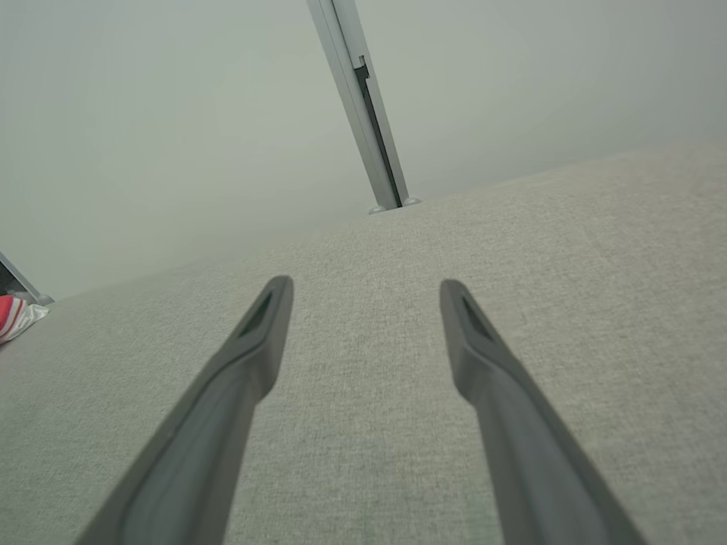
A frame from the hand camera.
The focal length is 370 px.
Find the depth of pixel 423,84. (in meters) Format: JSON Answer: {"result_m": 0.585}
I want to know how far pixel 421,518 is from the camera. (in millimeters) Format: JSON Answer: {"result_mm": 154}
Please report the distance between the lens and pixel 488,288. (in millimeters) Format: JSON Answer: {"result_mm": 247}
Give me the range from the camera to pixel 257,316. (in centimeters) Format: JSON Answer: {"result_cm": 9.1}
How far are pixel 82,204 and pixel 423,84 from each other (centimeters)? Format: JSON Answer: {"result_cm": 77.0}
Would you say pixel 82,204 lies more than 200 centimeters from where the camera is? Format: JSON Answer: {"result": false}
